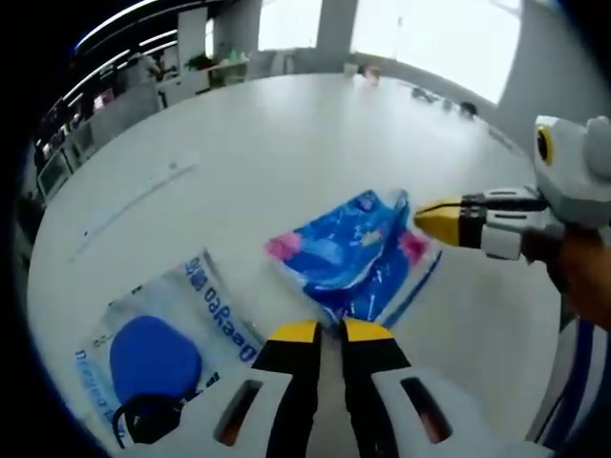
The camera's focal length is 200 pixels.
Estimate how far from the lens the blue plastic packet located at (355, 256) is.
about 15.5 cm
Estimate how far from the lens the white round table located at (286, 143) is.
about 28.6 cm
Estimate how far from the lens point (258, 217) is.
about 19.3 cm
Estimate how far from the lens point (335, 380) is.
about 11.3 cm
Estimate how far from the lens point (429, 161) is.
about 30.8 cm
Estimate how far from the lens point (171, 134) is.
about 31.5 cm
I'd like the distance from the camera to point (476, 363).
about 11.7 cm
